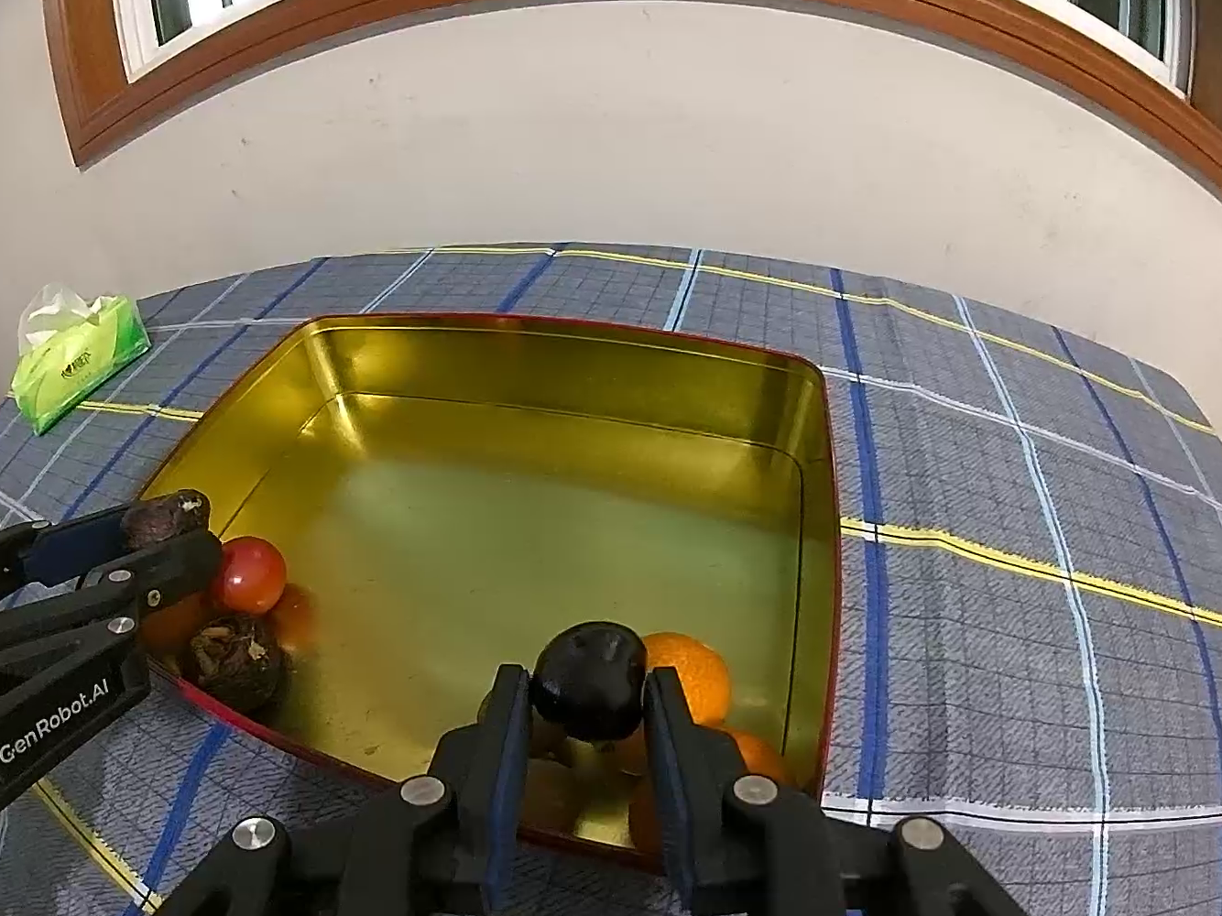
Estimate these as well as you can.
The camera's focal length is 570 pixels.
1. What is the depth value of the black fruit located at 590,680 (m)? Number only.
0.109
2. Please work out how wide the black fruit located at 590,680 is. (Unit: m) Number only.
0.023
